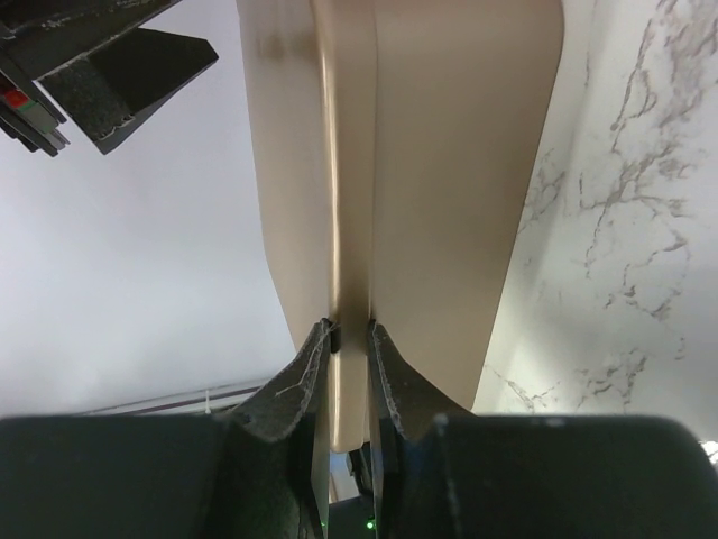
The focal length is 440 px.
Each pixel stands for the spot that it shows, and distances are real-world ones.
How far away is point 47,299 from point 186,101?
29.9cm

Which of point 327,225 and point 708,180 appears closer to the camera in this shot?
point 708,180

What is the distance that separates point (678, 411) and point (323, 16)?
0.121 metres

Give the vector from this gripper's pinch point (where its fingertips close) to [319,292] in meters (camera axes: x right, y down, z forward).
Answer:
(-0.011, -0.013, 0.001)

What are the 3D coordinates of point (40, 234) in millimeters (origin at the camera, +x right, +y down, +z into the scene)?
(-324, -37, 445)

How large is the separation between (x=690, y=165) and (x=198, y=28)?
0.378 metres

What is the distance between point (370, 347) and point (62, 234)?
458mm

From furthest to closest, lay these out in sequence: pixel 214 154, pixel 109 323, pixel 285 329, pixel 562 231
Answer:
1. pixel 285 329
2. pixel 109 323
3. pixel 214 154
4. pixel 562 231

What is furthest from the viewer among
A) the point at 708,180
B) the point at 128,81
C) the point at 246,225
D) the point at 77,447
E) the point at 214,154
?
the point at 246,225

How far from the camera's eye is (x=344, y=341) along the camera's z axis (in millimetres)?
143

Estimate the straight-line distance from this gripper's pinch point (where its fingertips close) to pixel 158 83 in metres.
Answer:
0.172

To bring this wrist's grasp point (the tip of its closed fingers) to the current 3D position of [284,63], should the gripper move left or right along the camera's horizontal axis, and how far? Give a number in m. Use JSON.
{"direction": "left", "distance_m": 0.023}

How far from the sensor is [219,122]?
0.415m

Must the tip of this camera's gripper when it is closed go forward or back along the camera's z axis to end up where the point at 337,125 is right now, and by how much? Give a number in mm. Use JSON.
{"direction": "back", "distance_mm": 40}

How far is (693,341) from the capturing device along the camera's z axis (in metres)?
0.092

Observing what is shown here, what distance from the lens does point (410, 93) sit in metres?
0.111

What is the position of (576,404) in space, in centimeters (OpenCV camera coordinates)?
(6.5, 4.0, 13.0)

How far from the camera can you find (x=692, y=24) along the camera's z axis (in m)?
0.083

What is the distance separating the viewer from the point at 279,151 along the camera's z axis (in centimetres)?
18.6

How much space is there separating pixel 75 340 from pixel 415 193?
0.588 meters

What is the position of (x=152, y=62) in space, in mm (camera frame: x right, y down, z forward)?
(-106, -107, 224)

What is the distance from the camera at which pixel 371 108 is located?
0.358 feet

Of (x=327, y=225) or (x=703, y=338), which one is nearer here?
(x=703, y=338)

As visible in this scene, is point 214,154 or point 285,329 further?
point 285,329

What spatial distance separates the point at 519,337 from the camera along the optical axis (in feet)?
0.503

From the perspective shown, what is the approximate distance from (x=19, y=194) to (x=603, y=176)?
1.605 ft

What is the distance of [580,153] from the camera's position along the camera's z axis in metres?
0.114
